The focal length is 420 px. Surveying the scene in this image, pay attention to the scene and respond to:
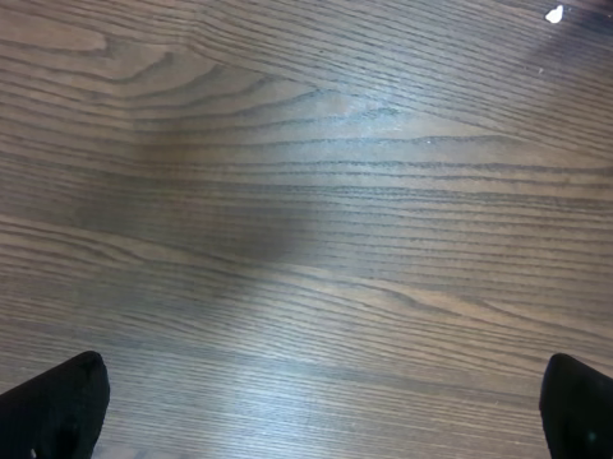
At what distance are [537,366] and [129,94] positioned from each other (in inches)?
14.23

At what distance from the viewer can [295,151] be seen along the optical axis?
0.907ft

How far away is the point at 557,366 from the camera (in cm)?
8.6

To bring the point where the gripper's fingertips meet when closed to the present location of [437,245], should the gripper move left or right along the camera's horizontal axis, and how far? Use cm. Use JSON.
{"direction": "right", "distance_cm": 9.3}

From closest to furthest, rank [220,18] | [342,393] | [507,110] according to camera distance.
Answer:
[220,18]
[507,110]
[342,393]

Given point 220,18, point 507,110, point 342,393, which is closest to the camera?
point 220,18

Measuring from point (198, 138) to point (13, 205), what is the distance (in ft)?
0.413

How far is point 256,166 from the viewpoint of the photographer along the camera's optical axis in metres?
0.276

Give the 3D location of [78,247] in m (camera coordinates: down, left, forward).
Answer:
(0.012, 0.151, 0.277)

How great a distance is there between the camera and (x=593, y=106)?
287 mm

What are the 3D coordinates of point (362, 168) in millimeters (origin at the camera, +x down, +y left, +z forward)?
(-41, -38, 283)

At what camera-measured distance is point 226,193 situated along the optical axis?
278 millimetres

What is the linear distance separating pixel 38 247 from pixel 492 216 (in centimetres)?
31.3

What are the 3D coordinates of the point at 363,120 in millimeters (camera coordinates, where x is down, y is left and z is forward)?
(-73, -38, 276)

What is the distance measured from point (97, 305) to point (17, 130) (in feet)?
0.400

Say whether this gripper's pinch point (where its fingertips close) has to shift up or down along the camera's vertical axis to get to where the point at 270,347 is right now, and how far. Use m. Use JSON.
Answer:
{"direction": "down", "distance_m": 0.052}

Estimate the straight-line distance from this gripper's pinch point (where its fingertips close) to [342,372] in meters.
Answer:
0.233

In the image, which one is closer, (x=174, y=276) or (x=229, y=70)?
(x=229, y=70)

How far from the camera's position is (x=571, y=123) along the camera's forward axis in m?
0.288

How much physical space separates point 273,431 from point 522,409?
0.673ft

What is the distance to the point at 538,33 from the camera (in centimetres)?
27.3

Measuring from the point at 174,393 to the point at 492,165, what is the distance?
0.283 meters

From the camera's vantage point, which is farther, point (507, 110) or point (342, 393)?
point (342, 393)

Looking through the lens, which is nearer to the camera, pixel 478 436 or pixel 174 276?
pixel 174 276

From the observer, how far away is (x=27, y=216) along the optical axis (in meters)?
0.270

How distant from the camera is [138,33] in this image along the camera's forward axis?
254mm

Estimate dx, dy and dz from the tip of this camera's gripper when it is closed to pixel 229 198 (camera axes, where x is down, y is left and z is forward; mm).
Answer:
(-55, 53, 184)
